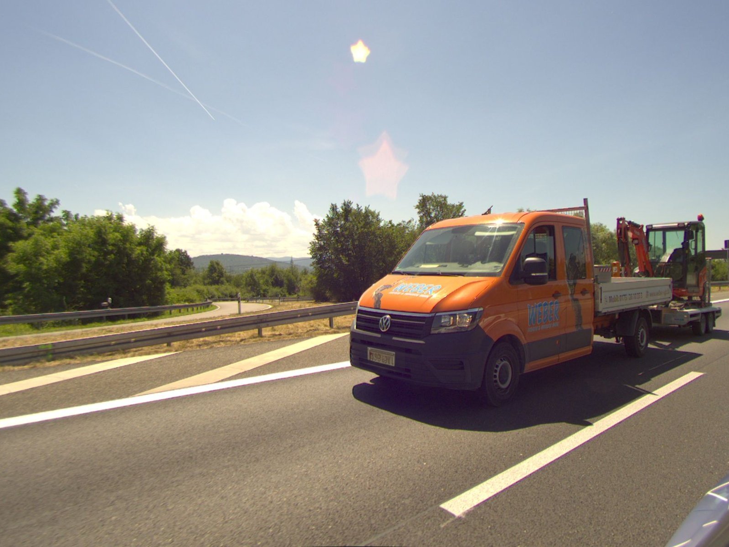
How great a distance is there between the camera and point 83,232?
2505cm

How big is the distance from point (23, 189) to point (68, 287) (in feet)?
36.9

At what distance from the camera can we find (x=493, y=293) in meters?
5.09

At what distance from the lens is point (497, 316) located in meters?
5.06

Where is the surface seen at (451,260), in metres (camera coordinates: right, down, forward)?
(1.28, -0.18, 6.59)

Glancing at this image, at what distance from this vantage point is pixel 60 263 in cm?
2369

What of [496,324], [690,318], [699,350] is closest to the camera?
[496,324]

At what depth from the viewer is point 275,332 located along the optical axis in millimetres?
10242

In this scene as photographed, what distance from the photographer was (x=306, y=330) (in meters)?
10.8

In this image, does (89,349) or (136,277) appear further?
(136,277)

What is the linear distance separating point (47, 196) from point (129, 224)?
1022 cm

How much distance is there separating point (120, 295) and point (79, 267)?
3032 millimetres

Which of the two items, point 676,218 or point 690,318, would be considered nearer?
point 690,318

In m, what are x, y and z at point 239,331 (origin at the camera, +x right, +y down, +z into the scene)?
(-2.93, 1.30, 10.62)

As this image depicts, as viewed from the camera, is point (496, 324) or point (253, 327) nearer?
point (496, 324)

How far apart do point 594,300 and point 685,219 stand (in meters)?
7.01

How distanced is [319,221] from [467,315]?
35618 mm

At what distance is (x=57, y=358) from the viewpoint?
24.4ft

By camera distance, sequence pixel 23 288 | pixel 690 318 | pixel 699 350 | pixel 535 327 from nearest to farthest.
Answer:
pixel 535 327
pixel 699 350
pixel 690 318
pixel 23 288

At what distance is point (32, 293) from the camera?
76.3 ft

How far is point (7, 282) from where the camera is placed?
28.1 m

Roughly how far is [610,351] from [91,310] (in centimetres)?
2220

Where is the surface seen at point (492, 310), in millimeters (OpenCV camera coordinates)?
(1411, 388, 4985)
